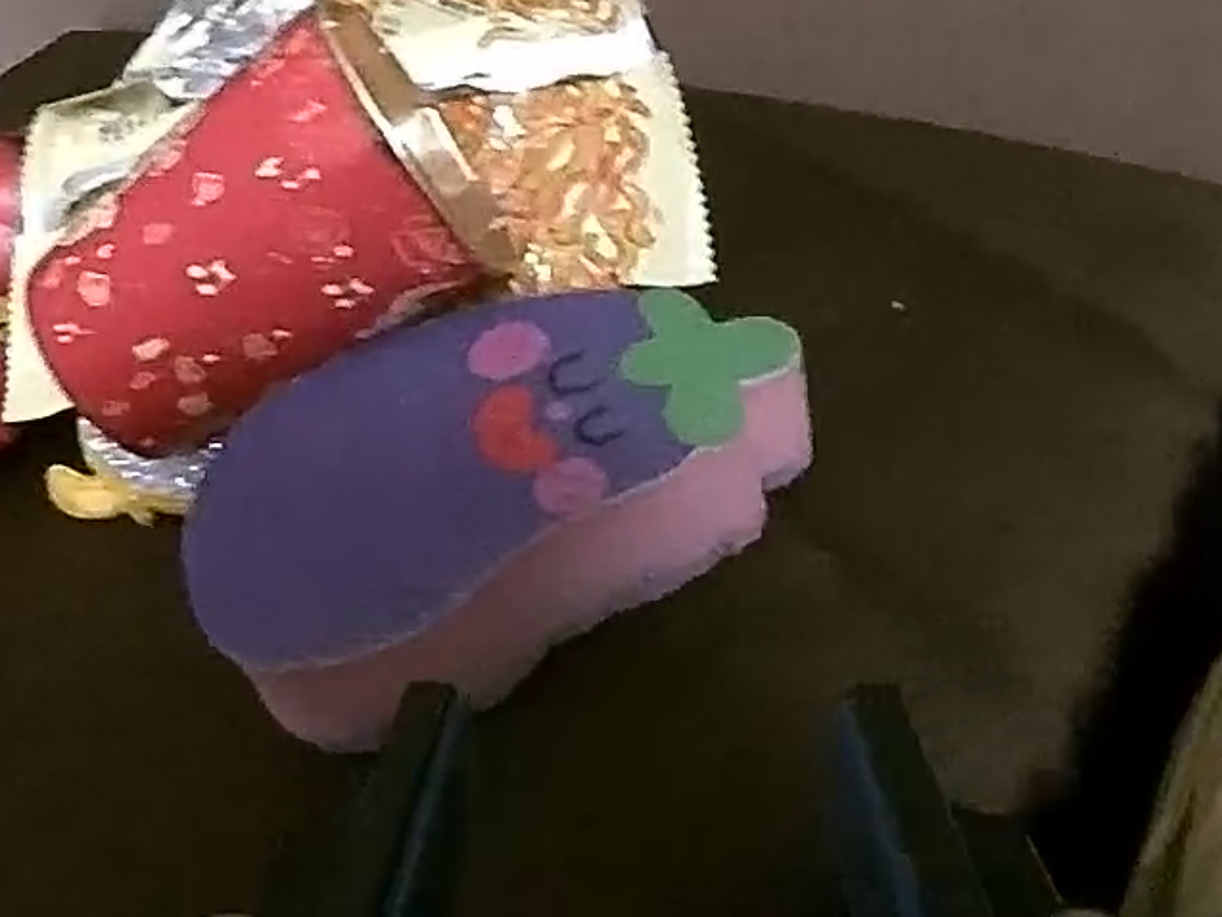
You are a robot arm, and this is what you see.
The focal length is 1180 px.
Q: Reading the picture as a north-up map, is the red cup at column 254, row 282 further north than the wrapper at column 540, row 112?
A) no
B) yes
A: A
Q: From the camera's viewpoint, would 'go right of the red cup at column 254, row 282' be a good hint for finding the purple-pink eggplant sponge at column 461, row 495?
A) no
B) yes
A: B
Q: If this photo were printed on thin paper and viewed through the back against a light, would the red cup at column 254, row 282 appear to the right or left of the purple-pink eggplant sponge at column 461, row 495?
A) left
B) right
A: B
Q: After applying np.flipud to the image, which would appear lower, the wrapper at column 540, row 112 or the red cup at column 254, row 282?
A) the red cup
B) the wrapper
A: B
